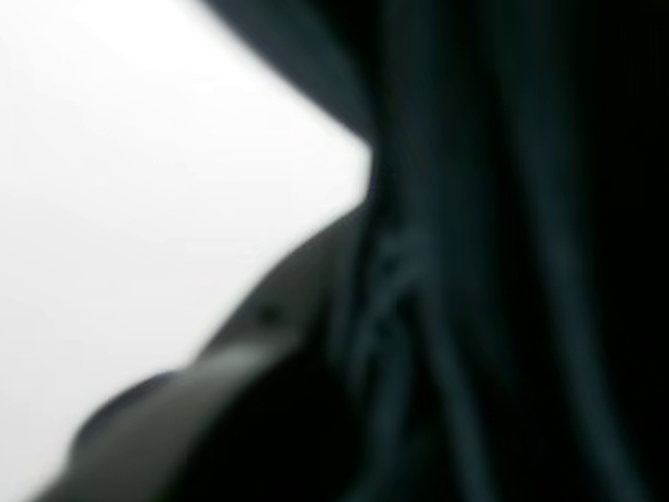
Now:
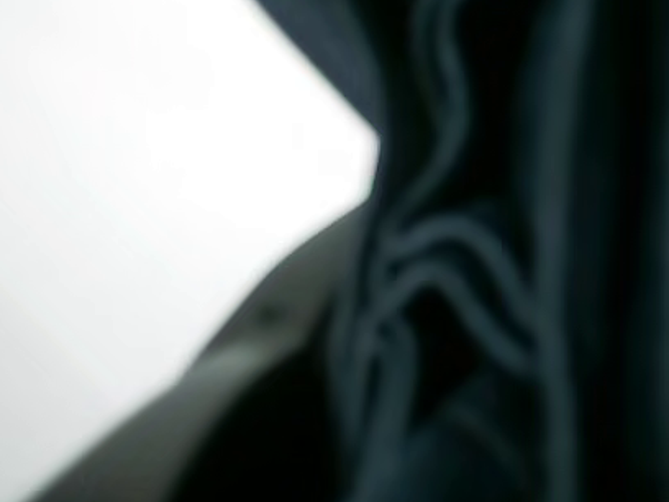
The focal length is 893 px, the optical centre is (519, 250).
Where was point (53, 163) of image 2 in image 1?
out of view
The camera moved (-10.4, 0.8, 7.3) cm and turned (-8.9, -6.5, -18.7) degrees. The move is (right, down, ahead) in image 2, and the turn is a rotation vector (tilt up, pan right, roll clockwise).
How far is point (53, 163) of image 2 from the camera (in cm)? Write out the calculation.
Match in image 1: out of view, so can't triangulate
Depth ≈ 24.8 cm
